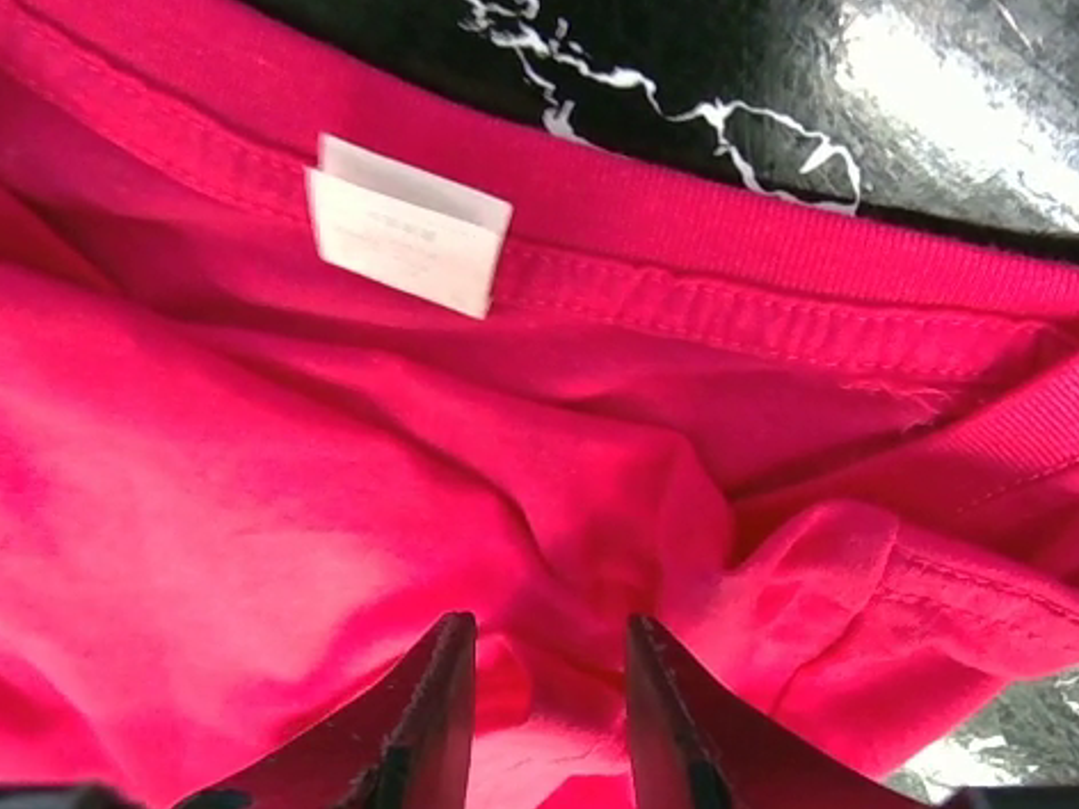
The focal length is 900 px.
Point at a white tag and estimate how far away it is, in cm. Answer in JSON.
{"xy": [403, 227], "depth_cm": 11.8}
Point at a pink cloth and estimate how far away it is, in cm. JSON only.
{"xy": [161, 471], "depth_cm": 15.2}
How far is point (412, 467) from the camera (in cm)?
15.4
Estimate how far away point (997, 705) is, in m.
0.190
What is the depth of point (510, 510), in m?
0.160
